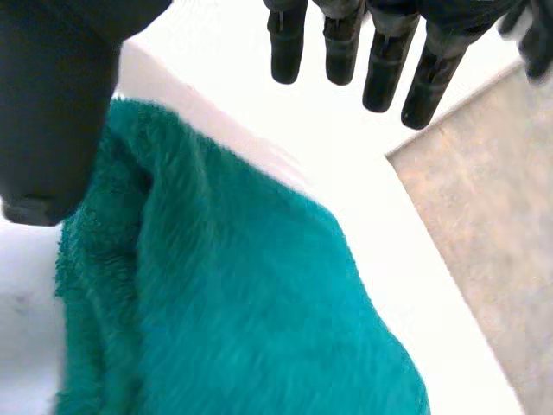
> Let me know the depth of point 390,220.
Roughly 56.0 centimeters.
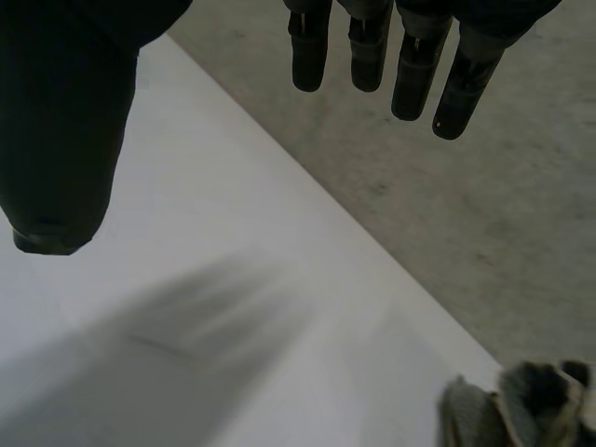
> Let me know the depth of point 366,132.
Roughly 65.5 centimeters.
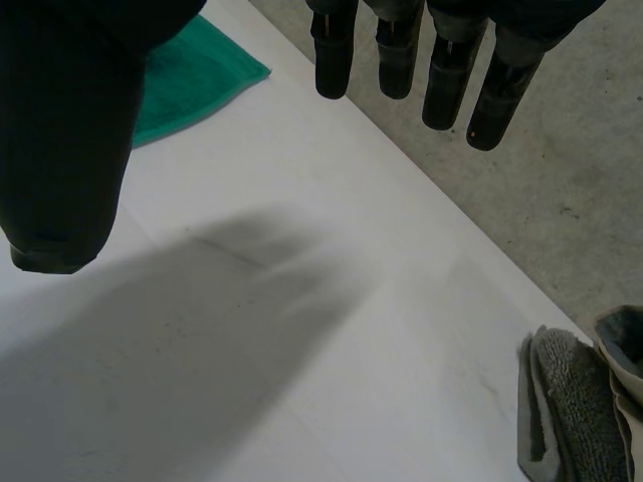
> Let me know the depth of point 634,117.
Roughly 51.6 centimeters.
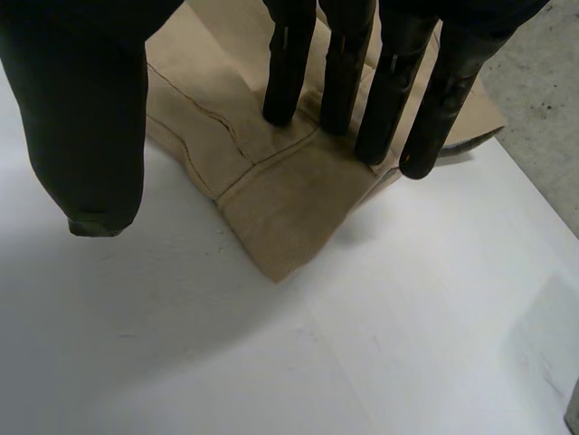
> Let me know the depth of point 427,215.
Roughly 25.4 centimeters.
